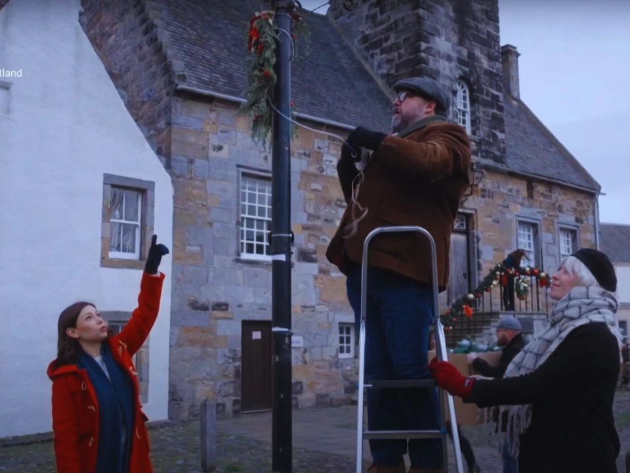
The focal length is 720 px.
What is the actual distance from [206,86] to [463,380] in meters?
10.8

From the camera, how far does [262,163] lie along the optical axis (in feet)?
45.5

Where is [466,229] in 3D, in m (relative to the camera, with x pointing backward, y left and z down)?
(-17.88, -3.80, -0.17)

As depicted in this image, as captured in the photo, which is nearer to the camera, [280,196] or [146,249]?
[280,196]

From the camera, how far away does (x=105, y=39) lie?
15.4 metres

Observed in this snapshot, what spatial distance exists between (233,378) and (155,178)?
3798 mm

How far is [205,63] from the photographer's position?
13740 millimetres

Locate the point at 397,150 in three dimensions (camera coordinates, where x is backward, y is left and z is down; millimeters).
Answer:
(-3180, -366, -381)

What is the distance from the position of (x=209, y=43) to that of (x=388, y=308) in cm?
1223

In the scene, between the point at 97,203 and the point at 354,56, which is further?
the point at 354,56

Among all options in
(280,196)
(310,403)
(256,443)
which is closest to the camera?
(280,196)

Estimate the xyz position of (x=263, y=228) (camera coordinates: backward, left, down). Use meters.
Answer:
(-14.06, 1.01, -0.16)

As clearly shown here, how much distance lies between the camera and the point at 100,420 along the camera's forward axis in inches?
142

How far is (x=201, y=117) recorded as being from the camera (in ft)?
42.9

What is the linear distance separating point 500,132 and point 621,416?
9.01m

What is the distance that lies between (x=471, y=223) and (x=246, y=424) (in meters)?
8.61

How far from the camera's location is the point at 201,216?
12871mm

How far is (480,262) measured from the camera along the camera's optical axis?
1779cm

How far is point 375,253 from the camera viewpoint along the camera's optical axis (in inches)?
136

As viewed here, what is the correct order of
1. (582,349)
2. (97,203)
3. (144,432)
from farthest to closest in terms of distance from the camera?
(97,203), (144,432), (582,349)

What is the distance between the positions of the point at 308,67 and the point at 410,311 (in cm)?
1403

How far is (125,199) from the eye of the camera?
40.2 feet

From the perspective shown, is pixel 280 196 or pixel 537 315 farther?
pixel 537 315
